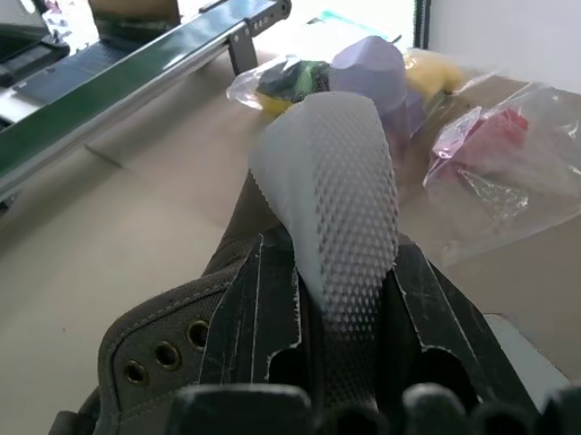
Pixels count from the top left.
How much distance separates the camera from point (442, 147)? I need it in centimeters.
It's roughly 40.7 cm from the lens.
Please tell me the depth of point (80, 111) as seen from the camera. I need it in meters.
Maybe 0.521 m.
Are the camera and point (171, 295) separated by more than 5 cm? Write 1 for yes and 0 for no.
1
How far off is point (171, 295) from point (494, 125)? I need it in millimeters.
I get 372 mm.
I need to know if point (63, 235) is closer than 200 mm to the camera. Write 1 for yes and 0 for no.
0
